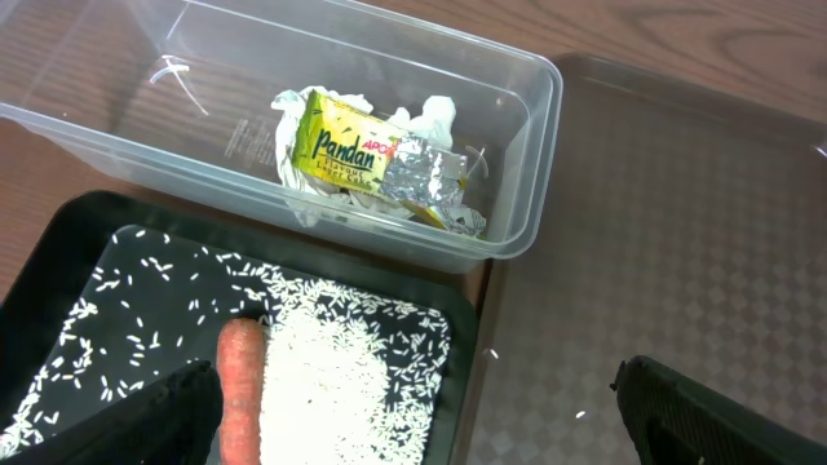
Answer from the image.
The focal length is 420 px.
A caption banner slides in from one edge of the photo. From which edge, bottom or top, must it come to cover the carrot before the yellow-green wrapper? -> bottom
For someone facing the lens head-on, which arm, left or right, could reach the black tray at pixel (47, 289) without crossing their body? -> right
